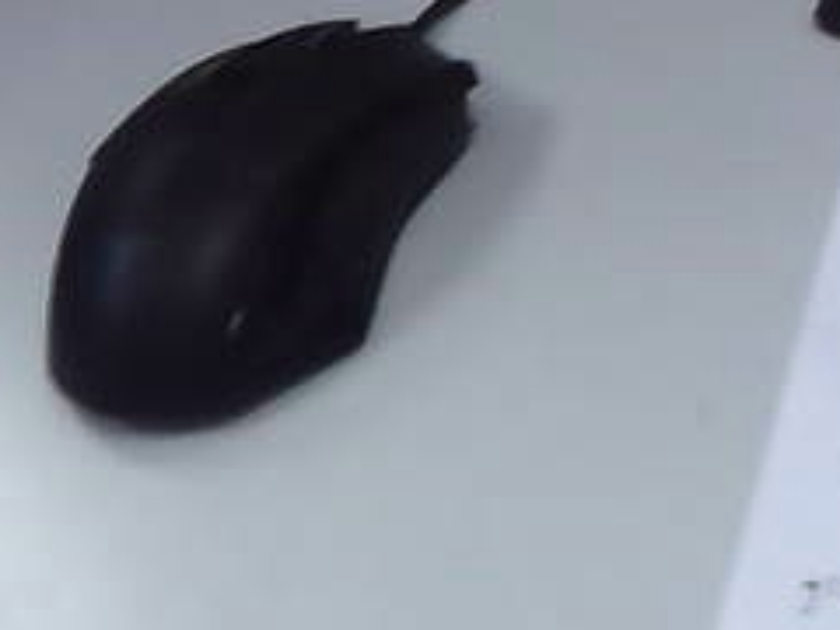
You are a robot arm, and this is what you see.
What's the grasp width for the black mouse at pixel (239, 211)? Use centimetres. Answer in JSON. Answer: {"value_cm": 6.2}
